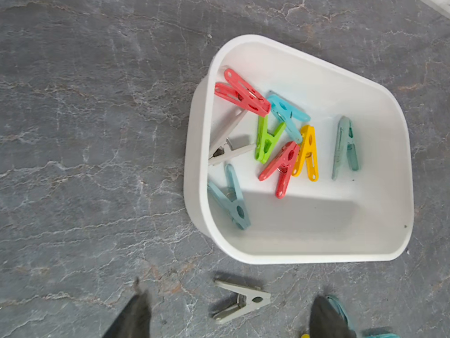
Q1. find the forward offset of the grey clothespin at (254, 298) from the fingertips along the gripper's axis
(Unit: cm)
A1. 11.7

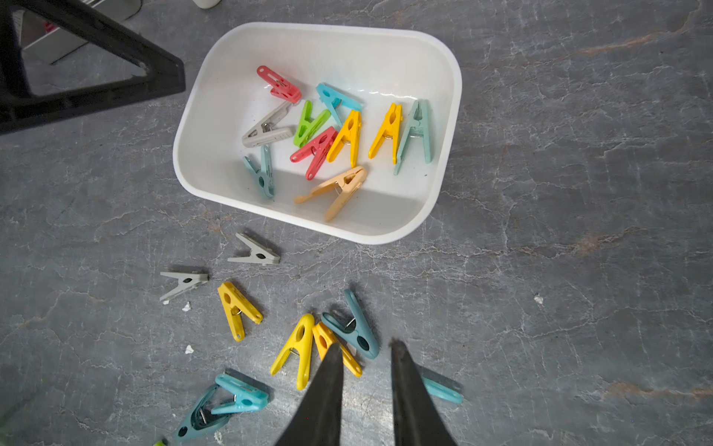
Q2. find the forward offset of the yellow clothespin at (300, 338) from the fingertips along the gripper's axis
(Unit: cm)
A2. 10.0

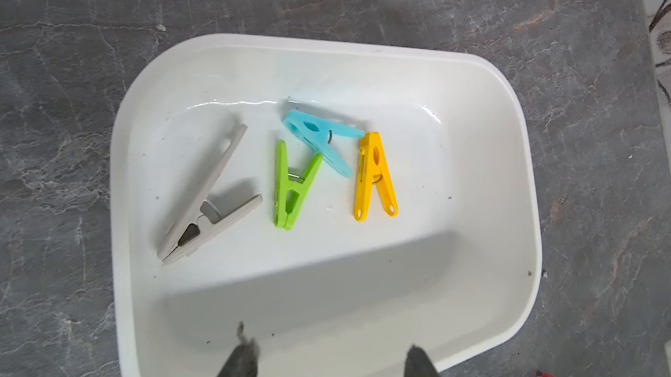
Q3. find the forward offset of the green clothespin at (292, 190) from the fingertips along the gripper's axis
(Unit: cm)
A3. 13.5

